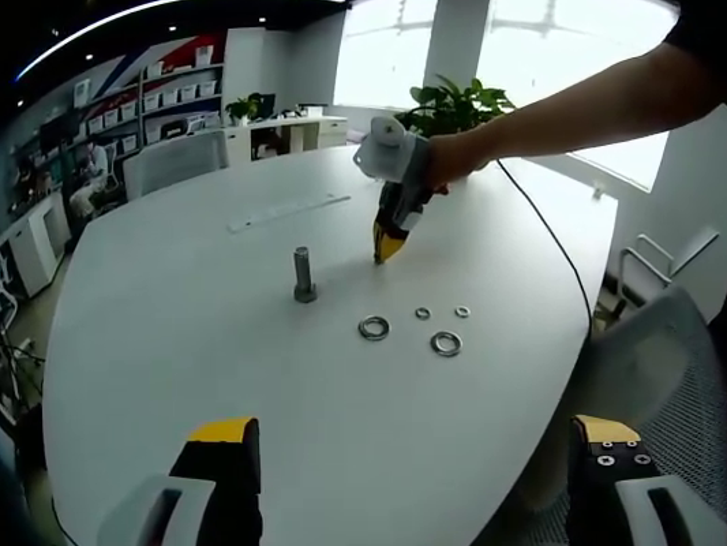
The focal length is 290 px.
Is the camera closer to the spot at pixel (276, 149) than to the large bolt located at (304, 275)? Return a boolean.
false

Measure how far the large bolt located at (304, 275) and the spot at pixel (321, 56) are from each other. Round it. Answer in a sentence.
The large bolt located at (304, 275) and the spot at pixel (321, 56) are 468 centimetres apart.

Camera-to-spot at pixel (495, 445) range? Round it. Answer in a sentence.
The z-distance from the camera to the spot at pixel (495, 445) is 20 centimetres.

From this vantage point, how far off is the spot at pixel (191, 111)? Round it. Answer in a sentence.
Relative to the camera, the spot at pixel (191, 111) sits at a depth of 334 centimetres.

Estimate the camera's range to the spot at pixel (321, 56). Round it. Answer in a sentence.
The picture puts the spot at pixel (321, 56) at a depth of 353 centimetres.

Given the spot at pixel (580, 240) and the spot at pixel (555, 213), return the one closer to the camera. Answer in a sentence.
Out of the spot at pixel (580, 240) and the spot at pixel (555, 213), closest to the camera is the spot at pixel (580, 240).

